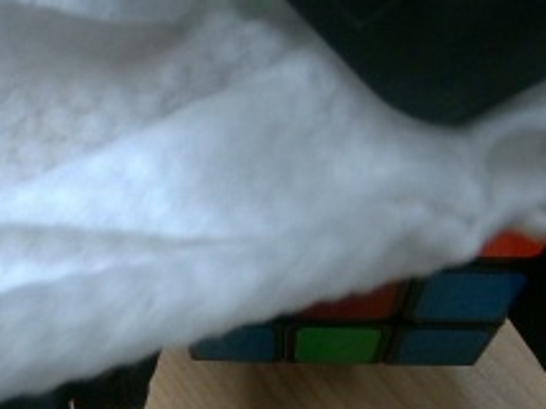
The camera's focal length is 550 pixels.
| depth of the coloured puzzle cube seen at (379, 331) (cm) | 10 |
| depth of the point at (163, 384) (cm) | 13 |
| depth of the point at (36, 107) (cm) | 5 |
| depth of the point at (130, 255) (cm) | 4 |
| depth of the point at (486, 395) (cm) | 13 |
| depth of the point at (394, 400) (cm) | 13 |
